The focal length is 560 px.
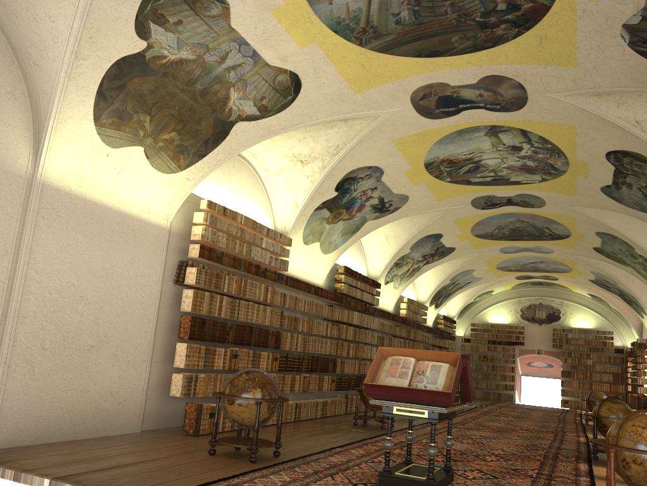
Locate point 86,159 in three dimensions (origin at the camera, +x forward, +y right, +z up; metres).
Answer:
(9.39, -3.98, 1.58)

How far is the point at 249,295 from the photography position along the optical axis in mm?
13365

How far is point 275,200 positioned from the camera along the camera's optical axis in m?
15.5

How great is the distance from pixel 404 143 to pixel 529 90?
3671 mm

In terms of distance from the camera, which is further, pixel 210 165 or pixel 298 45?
pixel 210 165

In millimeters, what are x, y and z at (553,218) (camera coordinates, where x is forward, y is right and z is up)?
(20249, 8302, 1284)

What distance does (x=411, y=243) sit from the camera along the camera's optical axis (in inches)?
868

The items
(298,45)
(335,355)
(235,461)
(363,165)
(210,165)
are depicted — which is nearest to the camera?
(235,461)

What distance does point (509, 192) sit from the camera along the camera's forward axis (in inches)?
715

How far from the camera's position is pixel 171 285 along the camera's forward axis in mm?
11760

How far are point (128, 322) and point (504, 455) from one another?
8188 mm

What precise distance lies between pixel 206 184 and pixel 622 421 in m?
9.43

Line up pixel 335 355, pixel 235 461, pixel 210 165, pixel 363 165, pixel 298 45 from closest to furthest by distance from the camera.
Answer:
pixel 235 461
pixel 298 45
pixel 210 165
pixel 363 165
pixel 335 355

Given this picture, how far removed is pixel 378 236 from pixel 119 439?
13725 mm

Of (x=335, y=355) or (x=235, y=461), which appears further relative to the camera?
(x=335, y=355)

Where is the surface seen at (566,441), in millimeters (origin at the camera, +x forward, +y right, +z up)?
(15764, 6836, -5259)

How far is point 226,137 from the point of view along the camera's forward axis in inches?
450

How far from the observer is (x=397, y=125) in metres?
13.3

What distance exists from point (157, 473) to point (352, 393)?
1436cm

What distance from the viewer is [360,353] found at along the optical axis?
66.5 feet

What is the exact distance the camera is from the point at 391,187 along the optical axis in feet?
55.0

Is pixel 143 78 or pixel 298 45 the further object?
pixel 298 45

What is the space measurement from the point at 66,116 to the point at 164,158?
2215 mm
